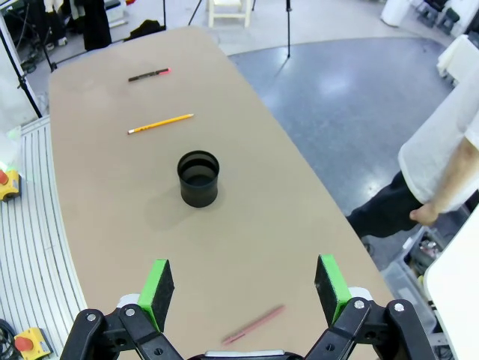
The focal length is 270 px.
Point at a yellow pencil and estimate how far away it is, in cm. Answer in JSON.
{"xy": [188, 115], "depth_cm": 70.1}
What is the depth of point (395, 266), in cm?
135.1
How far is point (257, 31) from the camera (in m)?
2.603
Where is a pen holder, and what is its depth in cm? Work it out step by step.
Position in the image: (198, 168)
Edges: (198, 151), (198, 207)
Apparent size = 207 − 151 = 56 px
Physical size ≈ 12.0 cm
Depth = focal length × physical size ÷ apparent size = 270 × 12.0 ÷ 56 = 57.9 cm
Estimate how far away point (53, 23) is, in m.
2.048
